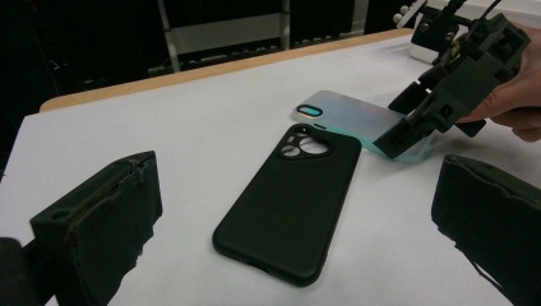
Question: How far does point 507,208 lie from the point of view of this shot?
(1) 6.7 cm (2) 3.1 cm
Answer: 1

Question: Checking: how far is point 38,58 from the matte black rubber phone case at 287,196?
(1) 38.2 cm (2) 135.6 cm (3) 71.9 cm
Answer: 2

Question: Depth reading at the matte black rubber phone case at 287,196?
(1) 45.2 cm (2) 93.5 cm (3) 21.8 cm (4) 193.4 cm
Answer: 3

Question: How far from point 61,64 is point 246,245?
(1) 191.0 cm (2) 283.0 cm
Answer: 1

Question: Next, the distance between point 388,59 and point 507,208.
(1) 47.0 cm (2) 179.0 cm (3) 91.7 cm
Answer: 1

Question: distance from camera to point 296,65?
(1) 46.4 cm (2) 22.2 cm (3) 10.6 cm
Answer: 1

